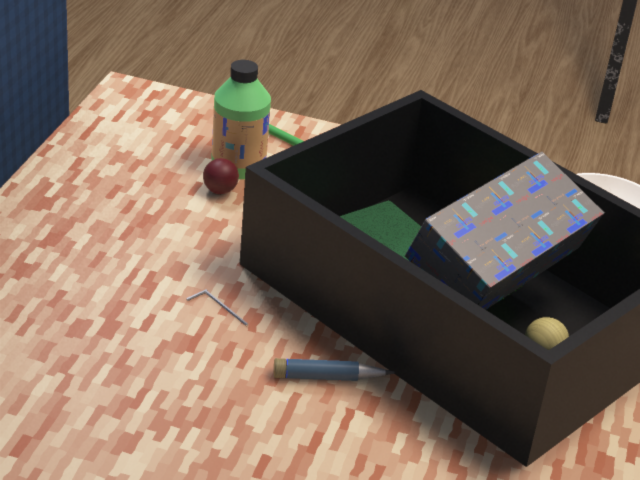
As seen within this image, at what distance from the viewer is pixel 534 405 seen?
3.830 ft

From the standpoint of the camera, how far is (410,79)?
135.33 inches

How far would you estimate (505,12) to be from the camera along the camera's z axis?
3801mm

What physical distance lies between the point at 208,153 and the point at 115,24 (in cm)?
205.6

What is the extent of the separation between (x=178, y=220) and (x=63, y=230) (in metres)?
0.12

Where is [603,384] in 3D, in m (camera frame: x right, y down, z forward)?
(0.259, 0.132, 1.244)

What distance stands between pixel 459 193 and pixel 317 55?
2053mm

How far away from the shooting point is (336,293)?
4.299 feet

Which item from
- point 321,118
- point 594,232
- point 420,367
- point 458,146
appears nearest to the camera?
point 420,367

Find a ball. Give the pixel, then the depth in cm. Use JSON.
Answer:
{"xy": [220, 176], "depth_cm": 148.6}

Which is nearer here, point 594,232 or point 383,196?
point 594,232

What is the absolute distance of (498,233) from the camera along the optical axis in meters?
1.27

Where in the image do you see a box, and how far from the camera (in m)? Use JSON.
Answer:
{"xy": [505, 231], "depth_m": 1.273}

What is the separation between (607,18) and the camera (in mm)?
3826

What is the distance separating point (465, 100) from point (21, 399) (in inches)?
90.40

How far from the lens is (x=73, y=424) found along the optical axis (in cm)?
119.9

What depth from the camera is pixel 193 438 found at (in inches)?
47.16

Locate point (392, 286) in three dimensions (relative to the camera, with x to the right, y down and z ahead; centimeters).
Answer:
(6.6, 4.3, 124.6)

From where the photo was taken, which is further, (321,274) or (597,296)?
(597,296)
